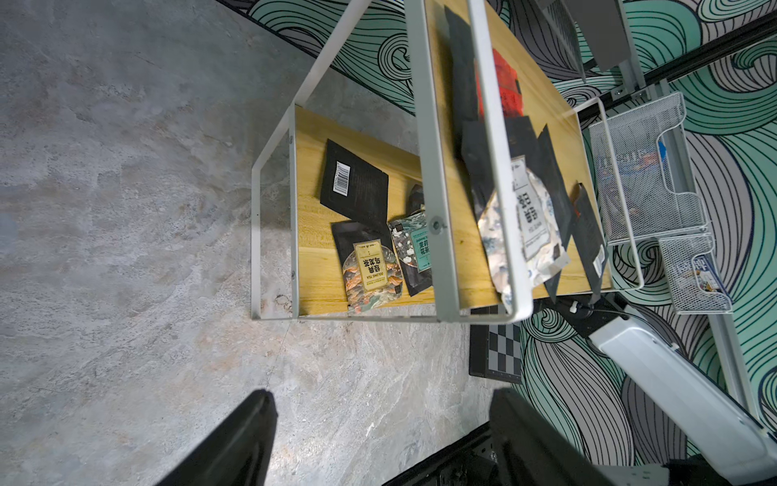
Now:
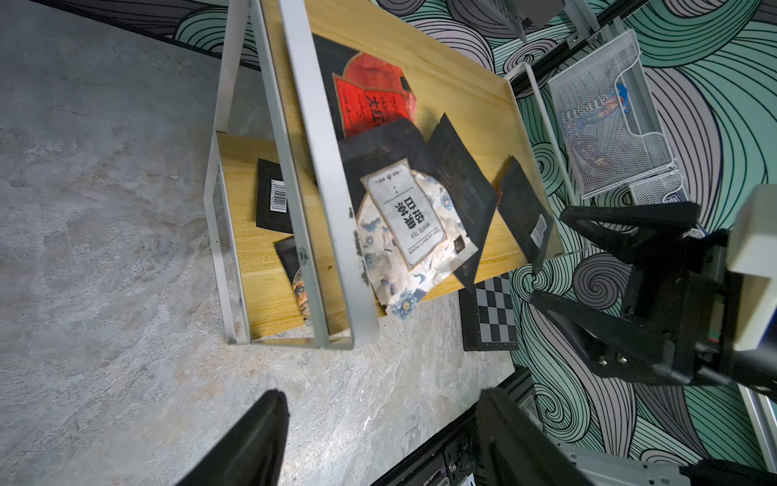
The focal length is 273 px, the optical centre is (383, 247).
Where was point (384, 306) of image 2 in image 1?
[499, 294]
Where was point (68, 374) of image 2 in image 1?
[95, 317]
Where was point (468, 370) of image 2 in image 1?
[470, 395]
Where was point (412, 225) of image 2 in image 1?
[529, 219]
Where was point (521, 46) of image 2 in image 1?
[566, 89]
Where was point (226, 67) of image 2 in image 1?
[334, 40]
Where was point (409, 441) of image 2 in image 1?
[407, 456]
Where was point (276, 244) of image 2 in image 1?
[332, 225]
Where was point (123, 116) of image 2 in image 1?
[192, 74]
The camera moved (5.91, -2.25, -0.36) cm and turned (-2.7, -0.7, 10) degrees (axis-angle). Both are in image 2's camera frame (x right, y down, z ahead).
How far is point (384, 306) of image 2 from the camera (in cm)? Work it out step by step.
In image 1: (499, 294)
Lens distortion: small
With the camera's turn undone = (499, 294) rotated by (2.7, 0.7, -10) degrees = (508, 260)
Parallax in x = 508 - 384 = 124 px
Pixels from centre = 508 - 383 = 125 px
Depth = (focal length * move right - pixels from centre * move ahead) / parallax = (273 * 5.91 - 125 * (-0.36)) / 124 = (1613.43 - (-45)) / 124 = 1658.43 / 124 = 13.4 cm
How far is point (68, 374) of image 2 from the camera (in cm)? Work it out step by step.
In image 1: (95, 317)
Lens distortion: small
With the camera's turn undone = (95, 317) rotated by (2.7, 0.7, -10) degrees = (121, 350)
Parallax in x = 121 - 68 = 53 px
Pixels from centre = 121 - 383 = -262 px
Depth = (focal length * move right - pixels from centre * move ahead) / parallax = (273 * 5.91 - (-262) * (-0.36)) / 53 = (1613.43 - 94.32) / 53 = 1519.11 / 53 = 28.7 cm
